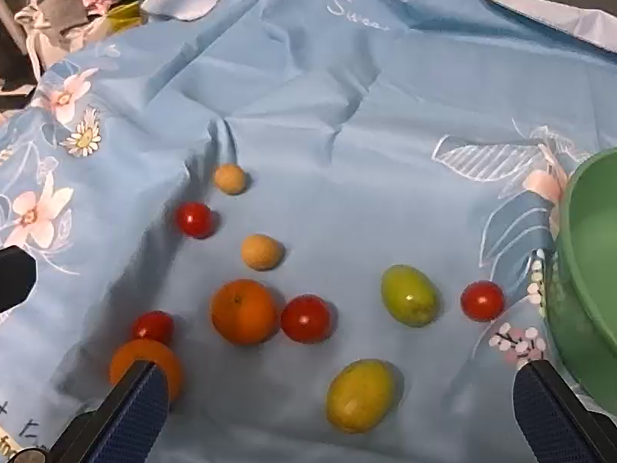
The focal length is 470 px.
Measured across, the yellow-green oval fruit seen at [363, 387] comes to 3.5 cm.
From the blue flowered cloth seen at [402, 111] to the yellow-green oval fruit seen at [363, 387] it is 28.2 cm.
The depth of the blue flowered cloth seen at [402, 111] is 44.0 cm.
From the viewpoint of this photo, the yellow-green oval fruit seen at [363, 387] is 24.8 cm away.
